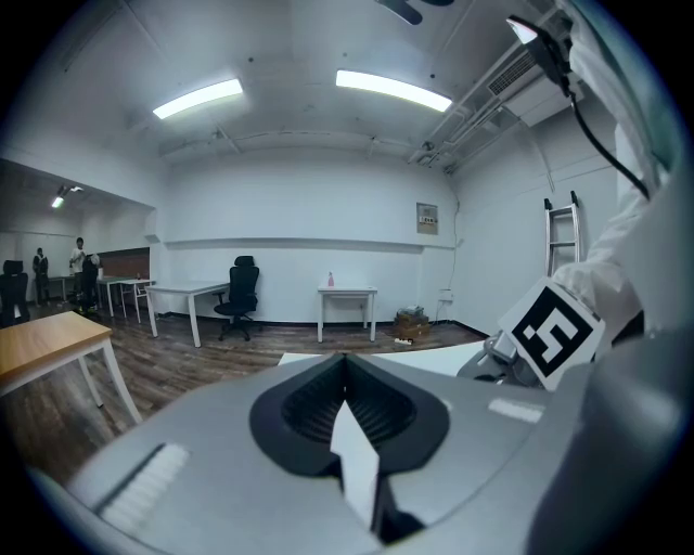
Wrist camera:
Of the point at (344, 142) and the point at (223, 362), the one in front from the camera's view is the point at (223, 362).
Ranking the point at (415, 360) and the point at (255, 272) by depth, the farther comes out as the point at (255, 272).
